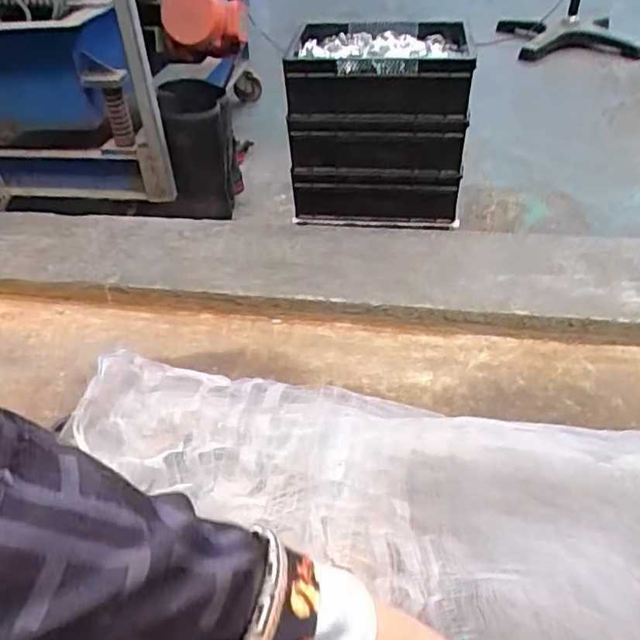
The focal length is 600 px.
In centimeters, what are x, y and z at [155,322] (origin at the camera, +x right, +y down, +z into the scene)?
(-26.7, 0.4, 97.1)

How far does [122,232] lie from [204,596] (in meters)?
1.012

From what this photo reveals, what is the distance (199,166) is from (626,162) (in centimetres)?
112.4

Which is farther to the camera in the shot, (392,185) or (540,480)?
(392,185)

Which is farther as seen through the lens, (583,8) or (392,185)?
(583,8)

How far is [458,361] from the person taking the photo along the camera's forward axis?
870mm

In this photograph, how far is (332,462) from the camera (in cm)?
52.8

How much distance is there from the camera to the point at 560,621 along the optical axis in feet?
1.483

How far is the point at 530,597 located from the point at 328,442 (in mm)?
205

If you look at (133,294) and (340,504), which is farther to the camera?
(133,294)

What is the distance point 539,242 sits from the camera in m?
0.969

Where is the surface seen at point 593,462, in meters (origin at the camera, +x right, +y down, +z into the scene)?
(0.255, 0.133, 0.559)

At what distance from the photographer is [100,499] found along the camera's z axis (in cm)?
16.8

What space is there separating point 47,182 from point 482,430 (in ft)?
3.832

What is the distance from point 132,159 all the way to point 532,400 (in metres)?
0.948

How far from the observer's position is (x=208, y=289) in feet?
3.115

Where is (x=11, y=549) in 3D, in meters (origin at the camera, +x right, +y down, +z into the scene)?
(-0.072, 0.053, 0.139)

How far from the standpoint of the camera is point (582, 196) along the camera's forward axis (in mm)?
1483

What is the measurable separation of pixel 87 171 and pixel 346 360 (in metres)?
0.797

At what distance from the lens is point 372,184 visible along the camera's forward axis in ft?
3.788

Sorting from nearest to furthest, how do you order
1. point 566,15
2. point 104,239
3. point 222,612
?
point 222,612, point 104,239, point 566,15

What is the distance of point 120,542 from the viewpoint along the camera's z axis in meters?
0.165

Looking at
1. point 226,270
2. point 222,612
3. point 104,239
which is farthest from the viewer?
point 104,239
